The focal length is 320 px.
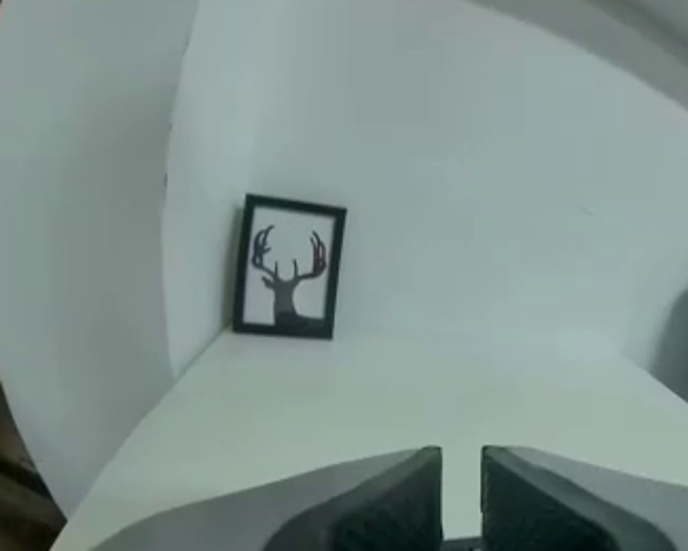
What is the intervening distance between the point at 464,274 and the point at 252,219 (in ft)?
1.12

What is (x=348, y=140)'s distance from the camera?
477 mm

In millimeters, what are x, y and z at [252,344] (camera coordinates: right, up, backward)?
(-132, -96, -471)

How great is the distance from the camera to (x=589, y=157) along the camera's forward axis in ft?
1.40

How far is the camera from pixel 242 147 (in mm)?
477

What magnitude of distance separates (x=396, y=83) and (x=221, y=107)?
0.813 ft

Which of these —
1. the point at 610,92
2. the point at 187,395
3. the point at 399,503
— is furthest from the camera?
the point at 610,92

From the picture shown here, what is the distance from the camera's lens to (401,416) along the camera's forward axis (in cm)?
34.7

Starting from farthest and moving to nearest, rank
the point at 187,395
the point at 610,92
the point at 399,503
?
the point at 610,92 > the point at 187,395 > the point at 399,503

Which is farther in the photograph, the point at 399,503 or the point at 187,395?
the point at 187,395

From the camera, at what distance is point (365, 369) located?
1.428 ft

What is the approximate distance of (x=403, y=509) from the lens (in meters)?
0.08

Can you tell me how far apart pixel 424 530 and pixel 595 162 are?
2.000 feet

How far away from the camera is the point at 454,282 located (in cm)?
51.0

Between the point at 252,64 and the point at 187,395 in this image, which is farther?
the point at 252,64

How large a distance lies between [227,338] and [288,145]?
0.29 m

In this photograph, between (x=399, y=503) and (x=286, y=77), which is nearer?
(x=399, y=503)

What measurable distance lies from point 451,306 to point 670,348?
60.0 centimetres

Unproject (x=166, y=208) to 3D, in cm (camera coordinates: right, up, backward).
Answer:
(-18.9, 6.9, -34.1)

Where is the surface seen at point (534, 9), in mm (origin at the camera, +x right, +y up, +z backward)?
(273, 458, -380)

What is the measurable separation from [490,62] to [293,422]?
56.9 cm

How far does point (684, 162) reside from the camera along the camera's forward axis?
0.39 m

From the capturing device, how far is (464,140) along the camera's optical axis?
0.46m
